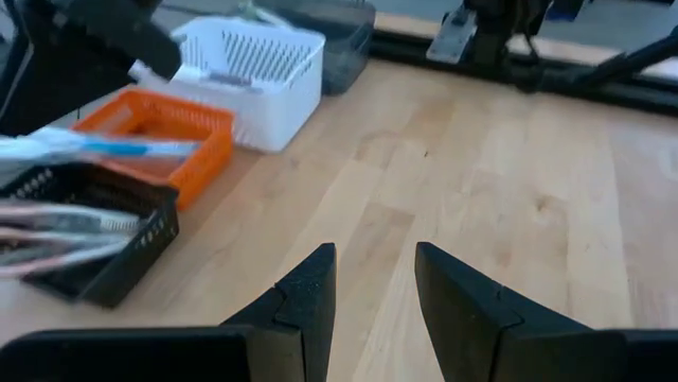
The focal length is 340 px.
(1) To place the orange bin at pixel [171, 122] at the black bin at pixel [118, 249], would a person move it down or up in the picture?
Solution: down
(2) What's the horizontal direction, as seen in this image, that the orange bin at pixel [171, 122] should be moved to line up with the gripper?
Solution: right
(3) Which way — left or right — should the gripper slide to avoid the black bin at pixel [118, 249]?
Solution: right
